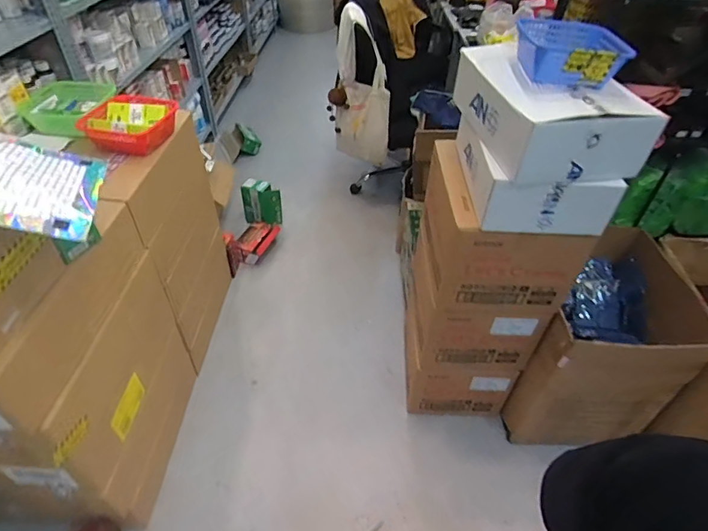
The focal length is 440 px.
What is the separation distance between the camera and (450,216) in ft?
3.374

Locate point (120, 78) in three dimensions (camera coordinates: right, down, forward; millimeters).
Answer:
(-987, -793, 1836)

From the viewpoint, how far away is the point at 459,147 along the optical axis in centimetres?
118.0

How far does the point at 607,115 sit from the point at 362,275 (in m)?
1.356

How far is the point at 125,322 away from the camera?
111.3 cm

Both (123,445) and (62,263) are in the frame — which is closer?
(62,263)

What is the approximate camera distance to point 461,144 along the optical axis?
3.830 ft

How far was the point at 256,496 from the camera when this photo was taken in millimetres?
1331

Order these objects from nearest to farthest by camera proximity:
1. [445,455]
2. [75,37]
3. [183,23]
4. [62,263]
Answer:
[62,263], [445,455], [75,37], [183,23]

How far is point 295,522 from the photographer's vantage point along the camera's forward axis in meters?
1.288

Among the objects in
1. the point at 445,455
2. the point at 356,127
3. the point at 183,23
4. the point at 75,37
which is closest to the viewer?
the point at 445,455

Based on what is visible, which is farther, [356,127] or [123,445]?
[356,127]

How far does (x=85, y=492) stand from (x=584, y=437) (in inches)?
56.05

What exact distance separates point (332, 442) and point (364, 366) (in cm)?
34.8

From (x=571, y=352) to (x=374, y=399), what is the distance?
72.6cm

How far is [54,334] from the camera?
2.854 ft

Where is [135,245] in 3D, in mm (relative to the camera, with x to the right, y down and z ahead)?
(-575, -52, 1141)

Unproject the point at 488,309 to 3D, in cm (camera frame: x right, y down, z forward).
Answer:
(35.7, 11.7, 115.9)

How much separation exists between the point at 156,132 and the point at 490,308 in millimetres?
1061

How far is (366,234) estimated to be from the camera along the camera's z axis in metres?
2.143

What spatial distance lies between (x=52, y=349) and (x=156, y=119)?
2.458 ft

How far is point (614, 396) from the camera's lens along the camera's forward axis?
125.1 centimetres

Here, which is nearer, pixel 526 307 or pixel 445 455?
pixel 526 307
